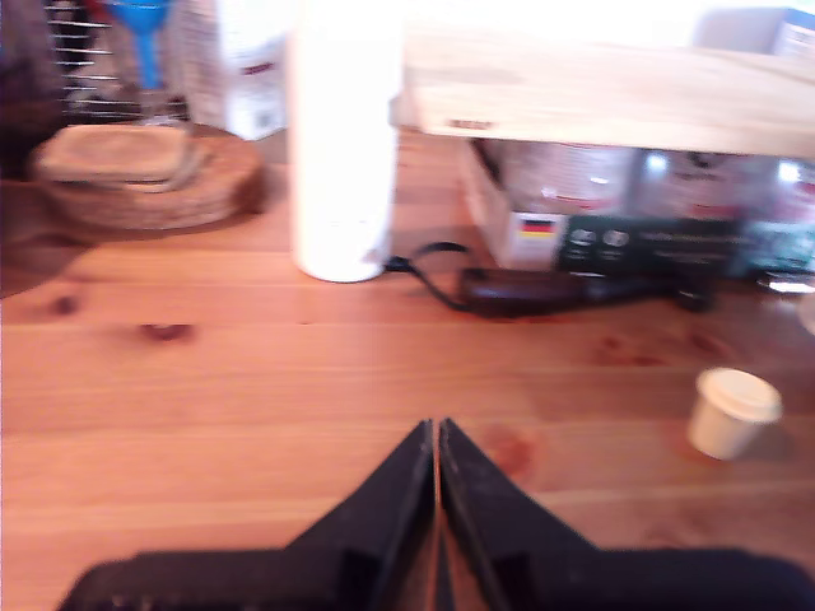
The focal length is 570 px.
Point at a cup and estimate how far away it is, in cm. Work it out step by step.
Position in the image: (736, 404)
Opposite edges: (728, 459), (743, 372)
Size in the image = √((743 − 728)² + (459 − 372)²) = 88 px
Physical size ≈ 5.0 cm
Distance = focal length × physical size / size in the image = 570 × 5.0 / 88 = 32.4 cm
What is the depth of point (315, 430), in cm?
31.8
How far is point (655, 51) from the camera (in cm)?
57.0
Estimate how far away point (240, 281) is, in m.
0.431
